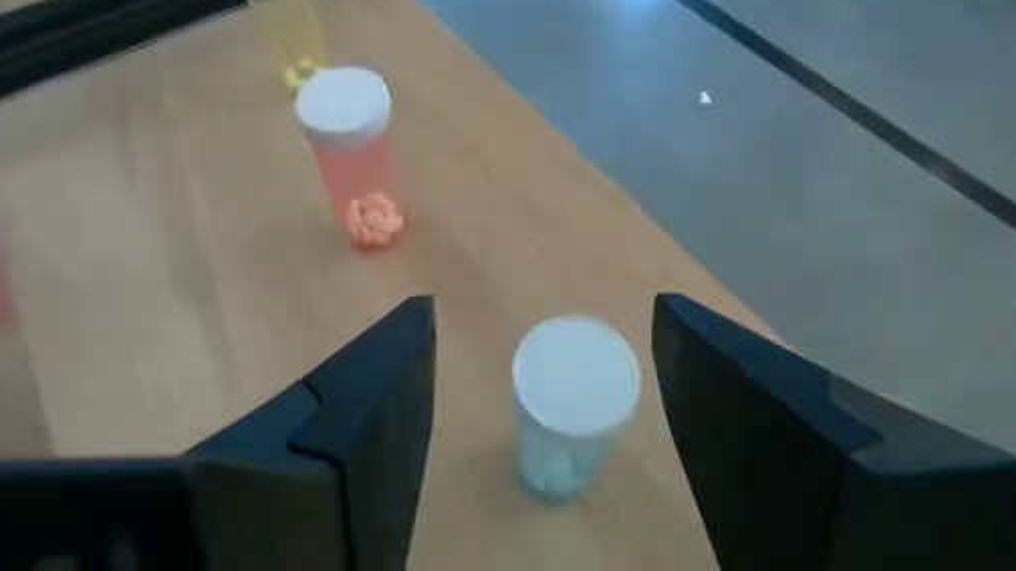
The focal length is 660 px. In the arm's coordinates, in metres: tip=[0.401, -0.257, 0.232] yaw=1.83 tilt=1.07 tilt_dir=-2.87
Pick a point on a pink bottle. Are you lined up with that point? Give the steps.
Pink bottle: pixel (343, 99)
Where the gripper would land, going straight down: (548, 395)
Gap right in the image ≈ -0.054 m
Gap up in the image ≈ 0.086 m
Image right, in the arm's axes = (cos(yaw), sin(yaw)) = (cos(1.83), sin(1.83)) = (-0.256, 0.967)
Image up, in the arm's axes = (-sin(yaw), cos(yaw)) = (-0.967, -0.256)
Move = gap right * image right + gap up * image up = -0.054 * (-0.256, 0.967) + 0.086 * (-0.967, -0.256) = (-0.069, -0.074) m
Target = tip + move = (0.401, -0.257) + (-0.069, -0.074) = (0.332, -0.331) m
Length of the move = sqrt((-0.069)^2 + (-0.074)^2) = 0.101 m
Lined up (within 0.02 m)? 0.101 >= 0.02, so no
